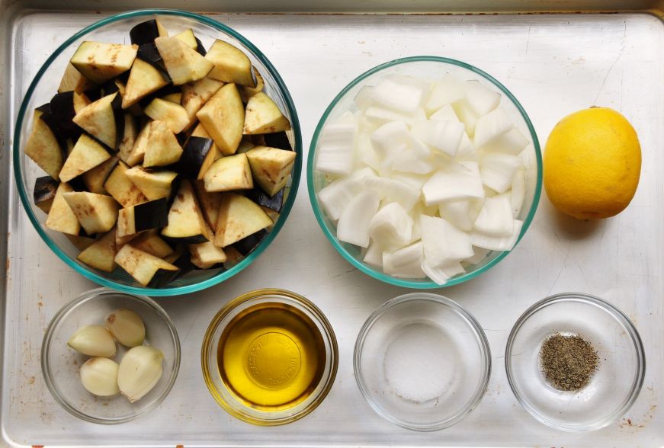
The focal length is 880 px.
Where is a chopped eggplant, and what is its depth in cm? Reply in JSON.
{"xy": [224, 118], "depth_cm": 55.8}
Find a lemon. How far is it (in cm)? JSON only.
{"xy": [592, 164], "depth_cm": 59.5}
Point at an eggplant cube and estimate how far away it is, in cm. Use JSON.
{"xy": [44, 146], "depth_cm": 56.8}
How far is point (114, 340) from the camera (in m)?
0.639
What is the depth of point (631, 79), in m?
0.655
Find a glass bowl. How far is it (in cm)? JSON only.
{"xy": [49, 89], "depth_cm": 60.3}
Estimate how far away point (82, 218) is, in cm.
55.7
